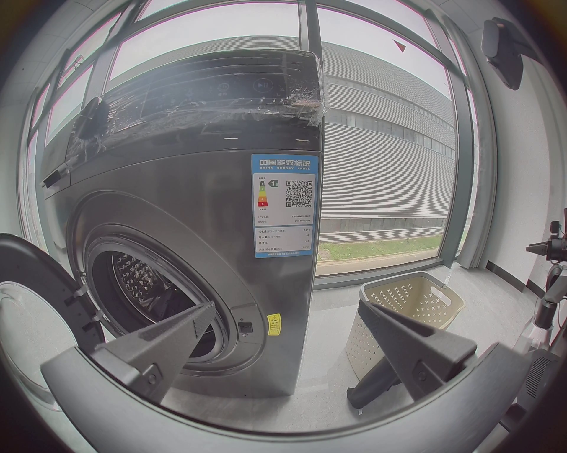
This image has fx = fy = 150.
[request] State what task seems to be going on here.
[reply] The robot seems to be loading or unloading laundry at a front-loading machine.
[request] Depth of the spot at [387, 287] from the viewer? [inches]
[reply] 19.6
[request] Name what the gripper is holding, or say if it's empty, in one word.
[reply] Nothing
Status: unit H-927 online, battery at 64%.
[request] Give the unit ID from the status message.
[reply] H-927
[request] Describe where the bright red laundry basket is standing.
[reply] The basket is beige, not red; it's on the floor by the window.
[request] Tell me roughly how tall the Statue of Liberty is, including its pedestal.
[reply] The Statue of Liberty is about 93 metres tall from the ground to the tip of the torch.
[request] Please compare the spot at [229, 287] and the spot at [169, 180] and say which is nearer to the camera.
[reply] spot at [169, 180]
